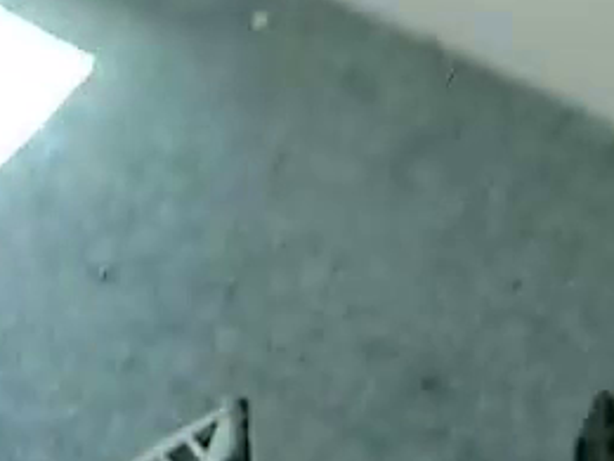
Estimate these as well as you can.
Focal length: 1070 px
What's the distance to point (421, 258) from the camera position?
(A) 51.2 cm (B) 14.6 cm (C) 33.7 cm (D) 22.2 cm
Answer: (C) 33.7 cm
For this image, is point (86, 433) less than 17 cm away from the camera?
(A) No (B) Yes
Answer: (A) No
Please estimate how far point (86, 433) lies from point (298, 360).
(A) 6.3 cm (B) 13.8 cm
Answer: (A) 6.3 cm
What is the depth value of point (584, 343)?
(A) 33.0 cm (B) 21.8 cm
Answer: (A) 33.0 cm
